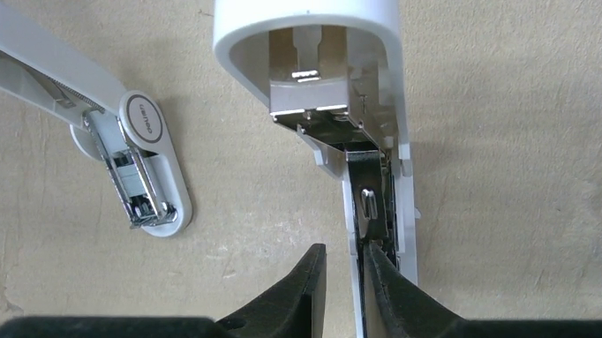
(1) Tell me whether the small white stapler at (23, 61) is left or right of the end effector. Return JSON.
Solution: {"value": "left"}
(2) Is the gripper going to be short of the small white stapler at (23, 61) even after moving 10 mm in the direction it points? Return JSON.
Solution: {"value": true}
